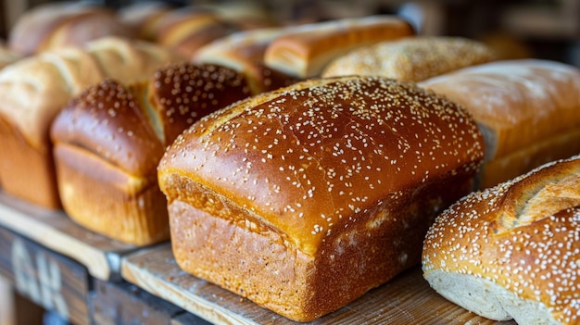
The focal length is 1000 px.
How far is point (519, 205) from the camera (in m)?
0.63
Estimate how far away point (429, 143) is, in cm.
67.2
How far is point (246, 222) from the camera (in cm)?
63.9
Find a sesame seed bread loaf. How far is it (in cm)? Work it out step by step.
Location: (316, 188)
Opposite edges: (171, 235), (480, 138)
Span in the image = √((480 - 171)² + (235 - 138)²) = 324 px
Actual span ≈ 21.0 cm
Distance = focal length × actual span / span in the image = 1000 × 21.0 / 324 = 64.8 cm
